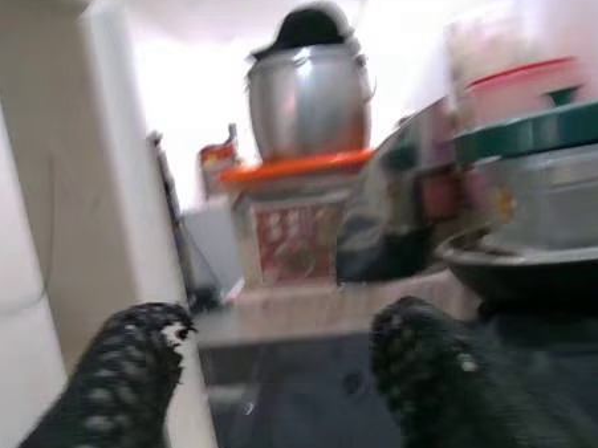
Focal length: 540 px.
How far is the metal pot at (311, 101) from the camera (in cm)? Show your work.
Physical size ~ 25.6 cm
Endpoints: (249, 109), (370, 94)
Size in the image = sqrt((370 - 249)**2 + (109 - 94)**2) = 122 px
Distance from the camera = focal length * physical size / size in the image = 540 * 25.6 / 122 = 113.3 cm
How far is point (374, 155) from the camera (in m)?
1.06
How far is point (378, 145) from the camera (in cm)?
106.6
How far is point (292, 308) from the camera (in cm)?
111.0
